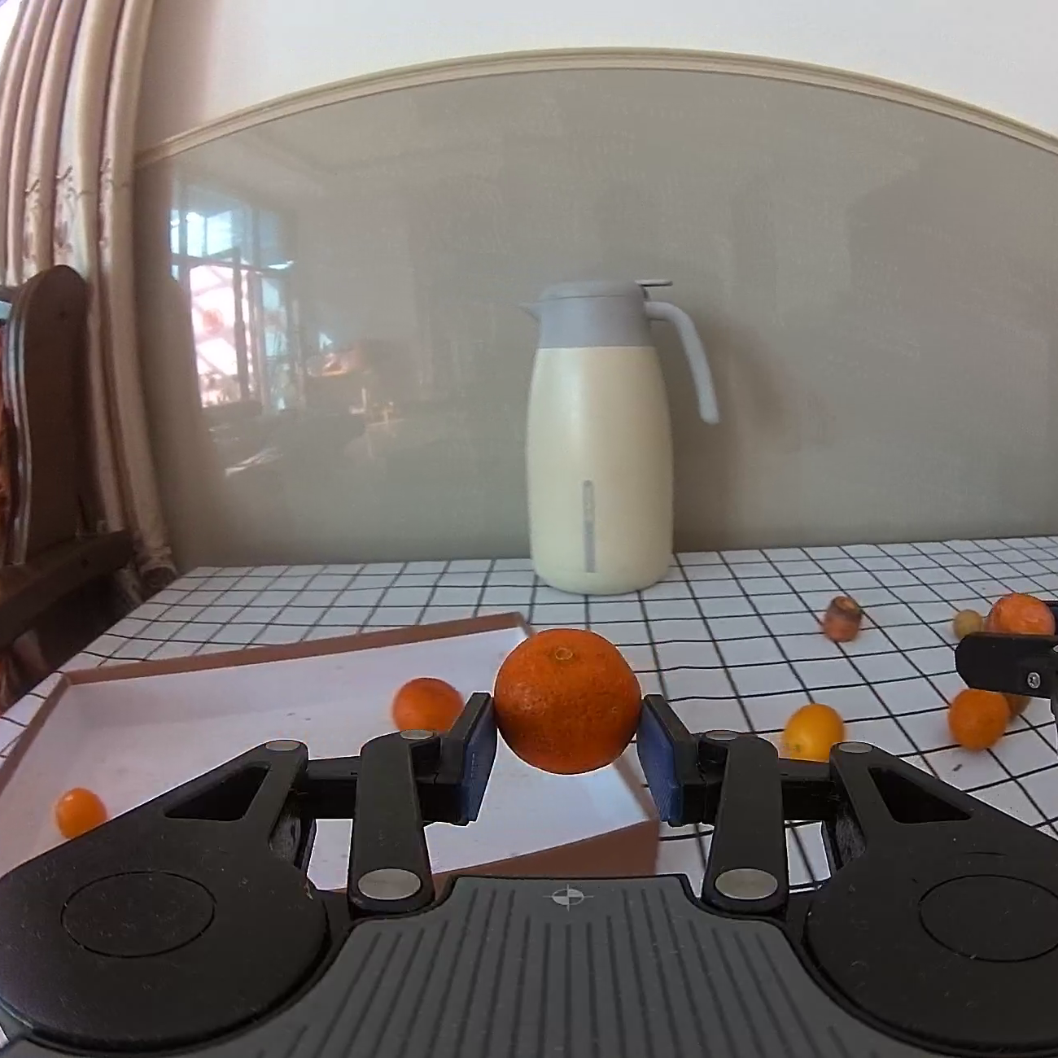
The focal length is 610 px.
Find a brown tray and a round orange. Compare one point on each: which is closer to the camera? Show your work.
Brown tray: at (190, 740), depth ~ 32.0 cm
Round orange: at (567, 702), depth ~ 13.5 cm
Comparison: 13.5 < 32.0
Closer: round orange
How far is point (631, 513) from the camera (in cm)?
51.2
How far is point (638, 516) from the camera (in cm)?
51.7
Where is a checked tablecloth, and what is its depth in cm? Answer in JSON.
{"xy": [732, 595], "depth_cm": 52.3}
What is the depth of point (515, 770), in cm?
31.3
